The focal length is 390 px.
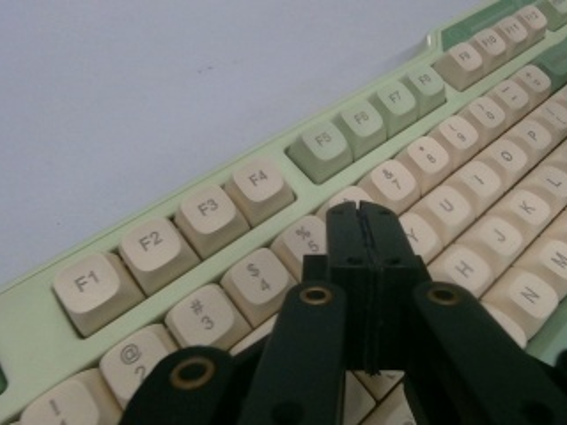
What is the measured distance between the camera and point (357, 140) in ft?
0.464

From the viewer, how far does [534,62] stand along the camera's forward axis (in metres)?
0.173

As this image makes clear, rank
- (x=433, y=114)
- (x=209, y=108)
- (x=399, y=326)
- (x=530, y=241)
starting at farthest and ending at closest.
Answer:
(x=209, y=108), (x=433, y=114), (x=530, y=241), (x=399, y=326)

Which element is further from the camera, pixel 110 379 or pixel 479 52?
pixel 479 52

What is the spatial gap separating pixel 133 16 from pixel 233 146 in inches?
5.11

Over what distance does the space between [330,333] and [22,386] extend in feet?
0.292

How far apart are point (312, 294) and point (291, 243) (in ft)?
0.150

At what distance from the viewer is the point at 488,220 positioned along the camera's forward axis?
5.06 inches

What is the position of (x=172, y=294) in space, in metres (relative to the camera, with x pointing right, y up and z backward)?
(-0.032, -0.024, -0.116)

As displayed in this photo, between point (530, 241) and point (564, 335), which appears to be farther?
point (530, 241)

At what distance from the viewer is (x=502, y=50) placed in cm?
17.1

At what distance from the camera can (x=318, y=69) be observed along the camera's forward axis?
22.0 centimetres

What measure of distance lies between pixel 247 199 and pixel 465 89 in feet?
0.379

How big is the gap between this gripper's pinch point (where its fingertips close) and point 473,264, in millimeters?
43

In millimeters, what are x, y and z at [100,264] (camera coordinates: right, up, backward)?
(-50, -15, -111)

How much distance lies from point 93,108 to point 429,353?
201 millimetres

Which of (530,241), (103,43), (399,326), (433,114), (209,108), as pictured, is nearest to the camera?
(399,326)

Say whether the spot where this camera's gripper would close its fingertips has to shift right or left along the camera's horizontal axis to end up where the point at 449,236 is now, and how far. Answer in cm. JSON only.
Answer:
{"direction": "right", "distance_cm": 3.7}

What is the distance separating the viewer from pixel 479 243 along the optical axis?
12.3 cm

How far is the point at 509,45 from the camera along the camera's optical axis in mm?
176

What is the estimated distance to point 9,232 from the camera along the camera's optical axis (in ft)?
0.537

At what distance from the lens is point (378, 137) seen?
0.476ft

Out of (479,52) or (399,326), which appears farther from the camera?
(479,52)

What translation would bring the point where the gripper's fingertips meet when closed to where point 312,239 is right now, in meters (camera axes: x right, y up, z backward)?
(-0.010, -0.001, -0.007)

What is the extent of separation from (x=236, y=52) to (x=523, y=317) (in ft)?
0.657

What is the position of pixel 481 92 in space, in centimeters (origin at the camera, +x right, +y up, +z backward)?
(8.9, 5.4, -16.6)

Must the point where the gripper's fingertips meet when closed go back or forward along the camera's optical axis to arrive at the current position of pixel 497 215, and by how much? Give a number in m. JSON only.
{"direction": "forward", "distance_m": 0.018}
